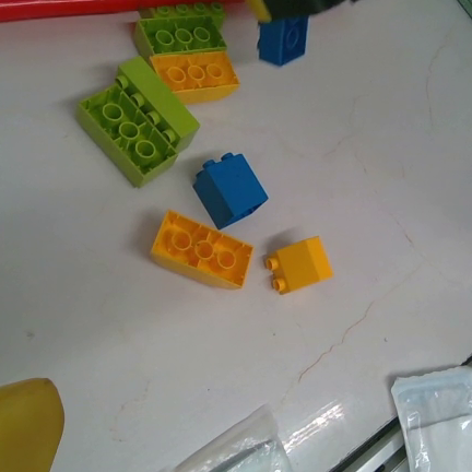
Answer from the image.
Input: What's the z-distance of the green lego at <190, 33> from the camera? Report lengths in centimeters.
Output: 34.0 centimeters
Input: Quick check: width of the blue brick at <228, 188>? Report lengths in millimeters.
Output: 41 millimeters
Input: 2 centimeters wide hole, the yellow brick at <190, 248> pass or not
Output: No
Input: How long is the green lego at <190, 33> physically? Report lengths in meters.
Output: 0.066 meters
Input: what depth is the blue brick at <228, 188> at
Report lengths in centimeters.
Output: 28.9 centimeters
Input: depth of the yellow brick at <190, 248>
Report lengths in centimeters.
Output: 27.9 centimeters
